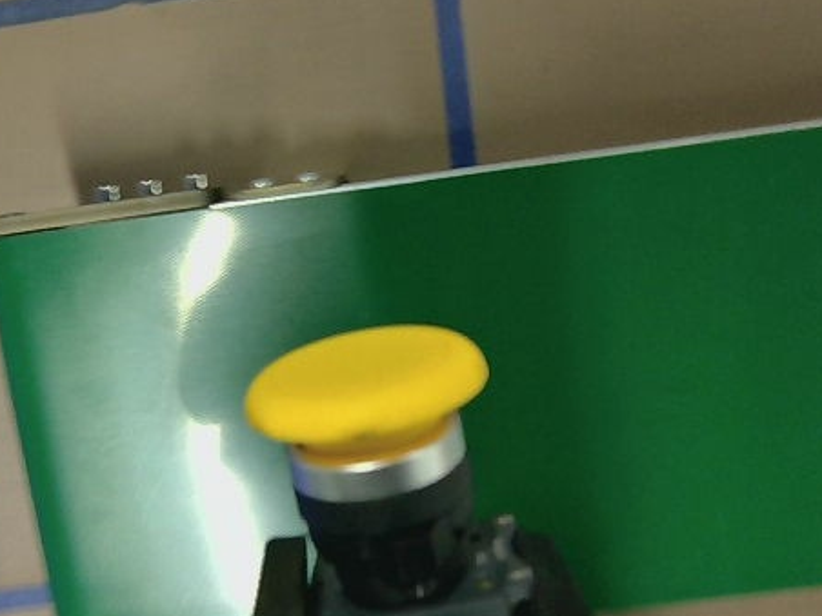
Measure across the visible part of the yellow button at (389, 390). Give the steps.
Real size ≈ 4.1 cm
Endpoints: (249, 414), (485, 374)
Size in pixels = sqrt((485 - 249)^2 + (414 - 374)^2) = 239 px
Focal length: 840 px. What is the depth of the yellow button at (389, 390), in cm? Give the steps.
Depth = focal length * real size / size in pixels = 840 * 4.1 / 239 = 14.4 cm
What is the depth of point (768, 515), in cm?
27.5
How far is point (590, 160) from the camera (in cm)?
26.0
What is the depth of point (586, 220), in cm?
26.3
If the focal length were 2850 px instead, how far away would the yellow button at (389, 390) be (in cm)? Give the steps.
Depth = focal length * real size / size in pixels = 2850 * 4.1 / 239 = 48.9 cm
